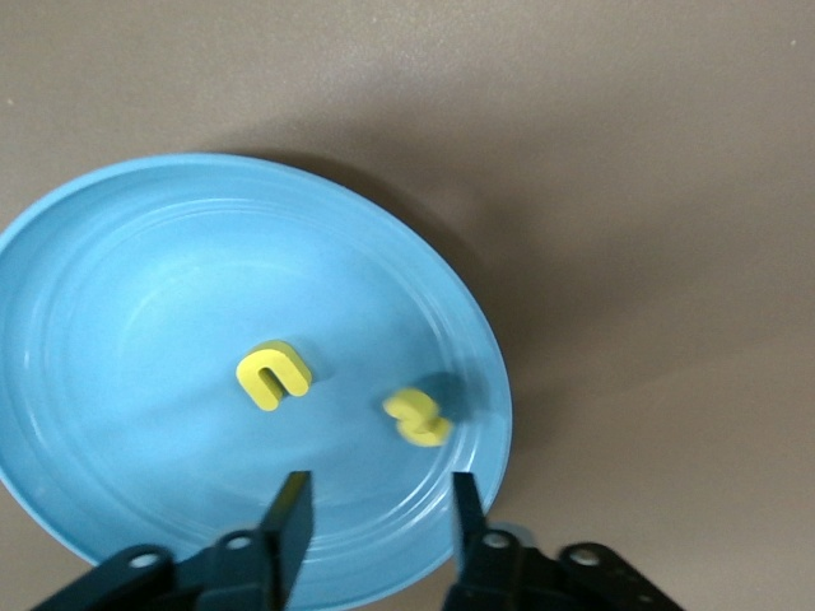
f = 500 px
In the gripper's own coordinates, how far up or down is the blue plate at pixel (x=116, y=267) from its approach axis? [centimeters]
The gripper should go 7.6 cm up.

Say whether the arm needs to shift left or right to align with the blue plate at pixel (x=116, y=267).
I'm going with left.

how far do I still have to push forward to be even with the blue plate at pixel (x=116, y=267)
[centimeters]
About 1.5 cm, forward only.

